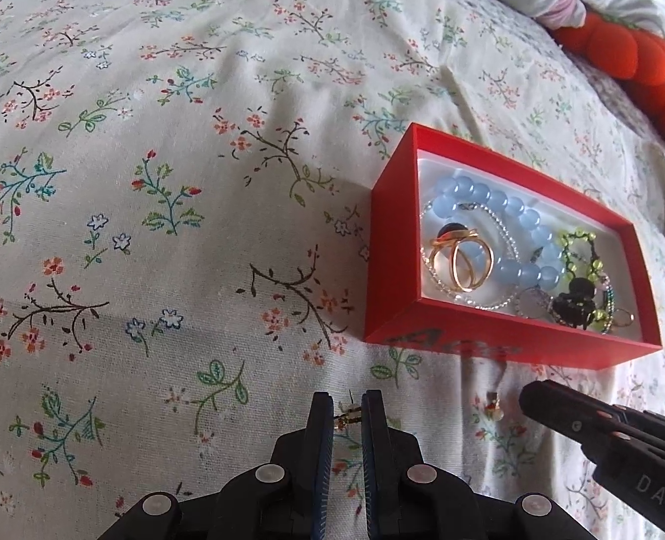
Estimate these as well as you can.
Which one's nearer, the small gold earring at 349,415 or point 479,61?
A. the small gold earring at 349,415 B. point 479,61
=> A
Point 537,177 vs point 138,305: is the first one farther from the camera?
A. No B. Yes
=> B
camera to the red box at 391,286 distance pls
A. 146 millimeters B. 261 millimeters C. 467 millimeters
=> A
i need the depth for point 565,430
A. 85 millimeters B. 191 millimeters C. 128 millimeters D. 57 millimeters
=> C
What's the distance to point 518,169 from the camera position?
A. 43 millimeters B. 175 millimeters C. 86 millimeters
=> B
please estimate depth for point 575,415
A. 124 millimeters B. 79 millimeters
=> A
